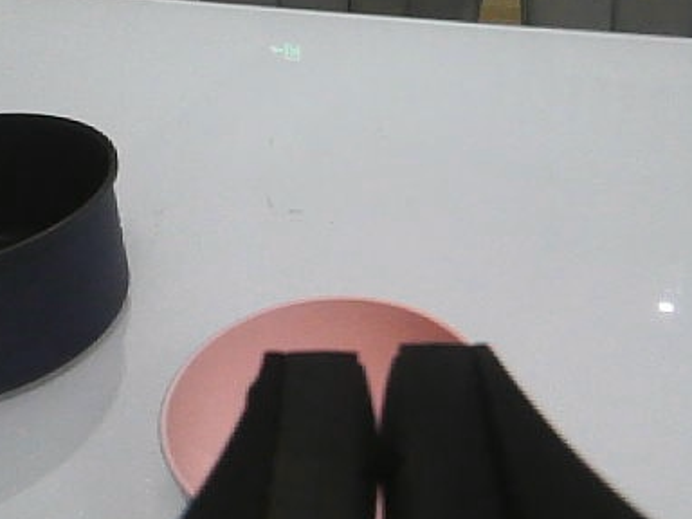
The dark pot at pixel (20, 256) within 15 cm of the fingers' ends? (yes/no)
no

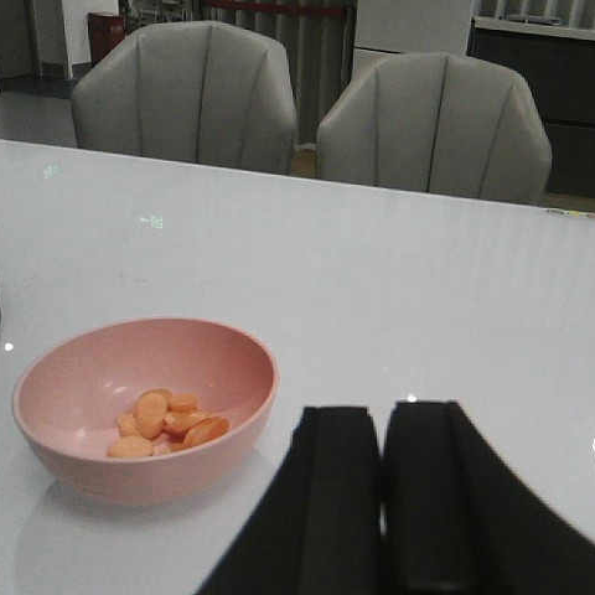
The pink bowl at pixel (71, 396) within 57 cm of the fingers' ends? (yes/no)
yes

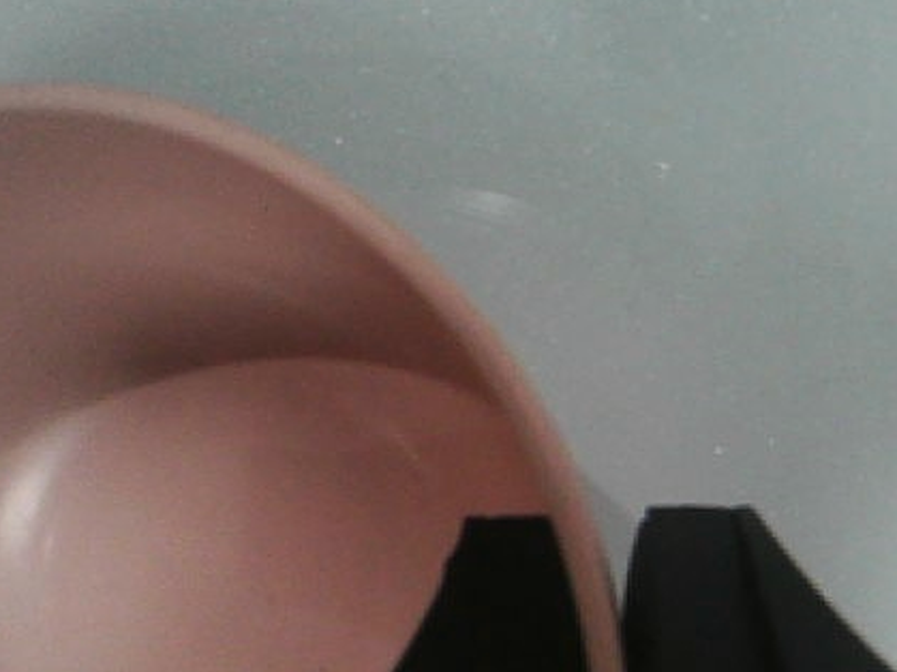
The pink bowl at pixel (215, 418) within 9.8 cm of the fingers' ends? (yes/no)
yes

